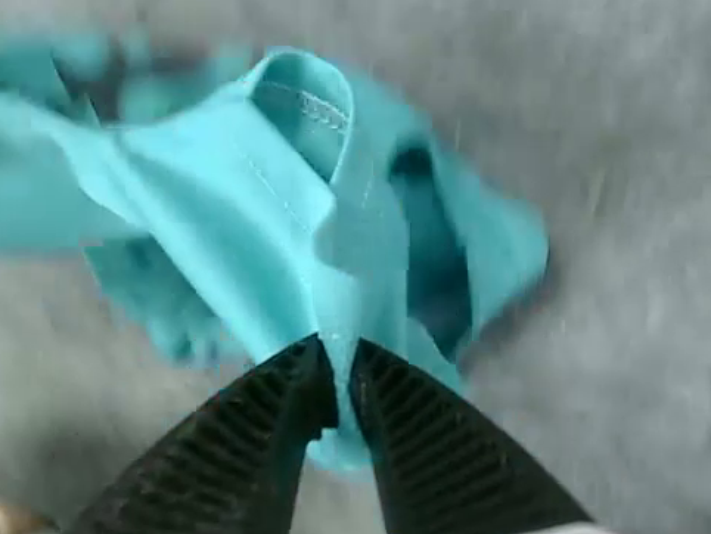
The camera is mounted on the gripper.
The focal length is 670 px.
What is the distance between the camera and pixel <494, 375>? I'd say 26.6 cm.
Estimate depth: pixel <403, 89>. The camera is 24.1 cm from pixel <403, 89>.
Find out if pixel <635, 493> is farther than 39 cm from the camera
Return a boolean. false
